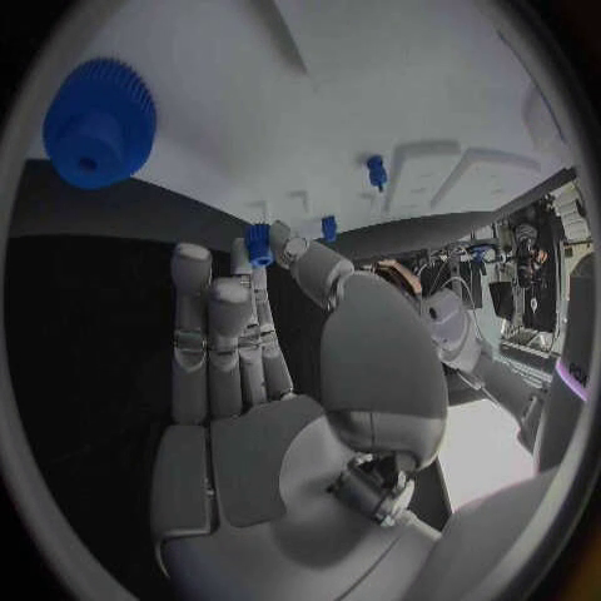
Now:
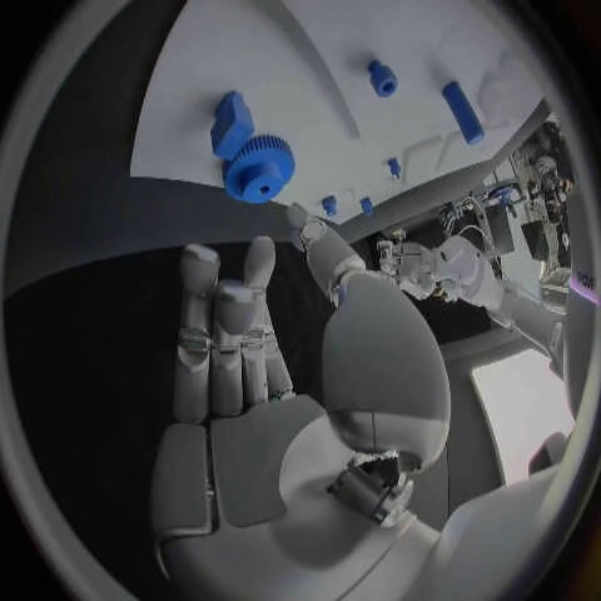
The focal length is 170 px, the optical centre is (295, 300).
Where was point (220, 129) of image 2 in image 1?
moved
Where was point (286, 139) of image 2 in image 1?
[138, 66]
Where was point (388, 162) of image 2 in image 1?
[368, 162]
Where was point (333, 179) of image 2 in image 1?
[269, 169]
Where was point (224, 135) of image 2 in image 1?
moved
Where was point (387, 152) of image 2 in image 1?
[369, 139]
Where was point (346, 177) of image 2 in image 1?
[292, 170]
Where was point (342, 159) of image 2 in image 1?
[278, 127]
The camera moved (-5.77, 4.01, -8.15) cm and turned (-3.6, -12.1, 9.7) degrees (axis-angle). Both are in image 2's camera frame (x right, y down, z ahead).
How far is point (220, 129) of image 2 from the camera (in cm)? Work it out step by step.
Same point in image 1: it moved, so can't triangulate
Depth: about 6.5 cm
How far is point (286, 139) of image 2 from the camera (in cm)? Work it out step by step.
Same point in image 1: (138, 66)
Lens distortion: too large to triangulate
Depth: about 11.1 cm
